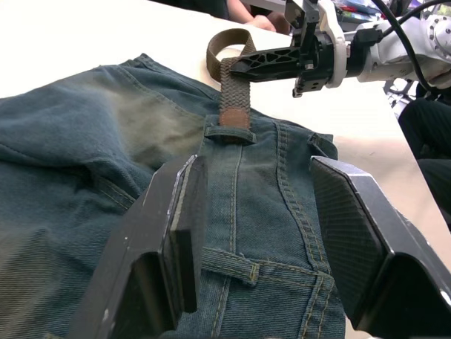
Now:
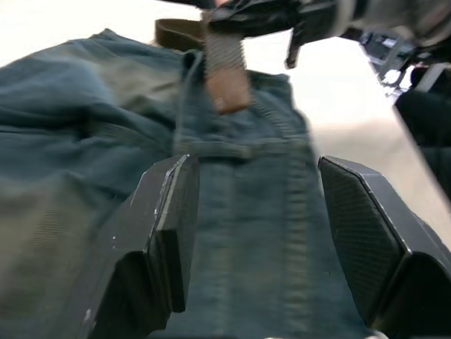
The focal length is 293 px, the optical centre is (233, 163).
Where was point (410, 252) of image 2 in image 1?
on the gripper
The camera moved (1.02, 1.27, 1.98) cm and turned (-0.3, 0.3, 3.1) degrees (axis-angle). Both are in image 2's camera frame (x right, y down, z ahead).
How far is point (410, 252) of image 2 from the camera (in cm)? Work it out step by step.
Match in image 1: it moves with the camera, so can't triangulate
Estimated depth ≈ 5.5 cm
